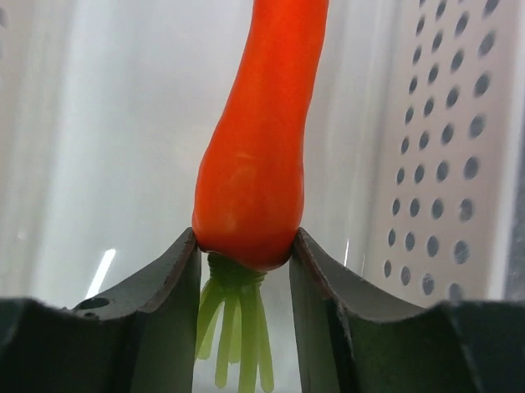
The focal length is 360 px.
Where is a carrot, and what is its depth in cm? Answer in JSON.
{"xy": [248, 200], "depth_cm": 11.7}
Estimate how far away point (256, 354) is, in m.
0.138
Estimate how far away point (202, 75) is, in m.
0.186
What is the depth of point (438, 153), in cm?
14.3
